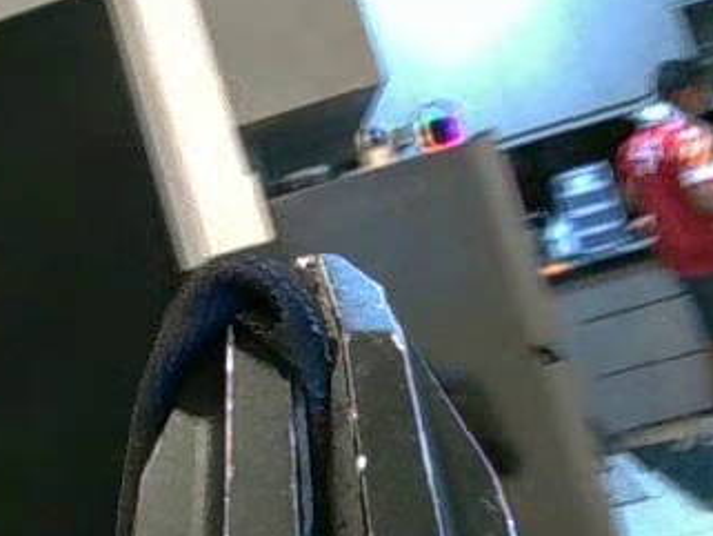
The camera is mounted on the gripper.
Let me know the depth of point (x=318, y=525). Measure in centimetres. Return JSON. -> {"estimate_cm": 7.5}
Please tell me the depth of point (x=369, y=314) as seen from the camera. Measure in centimetres. Return JSON. -> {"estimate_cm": 8.9}
How far does point (x=372, y=465) lie from the point of view of this shot in centimetres? Return JSON. -> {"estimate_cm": 7.5}
Would you say point (x=172, y=468) sits under 20 centimetres away from the camera? Return JSON. -> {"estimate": true}
How far from point (x=318, y=525) is point (x=398, y=497) in centimetres? Return JSON. -> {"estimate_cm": 0.7}
If I drew a straight line from point (x=372, y=465) to point (x=232, y=352), how long would it be in centimetres? Return JSON. -> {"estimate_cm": 1.6}
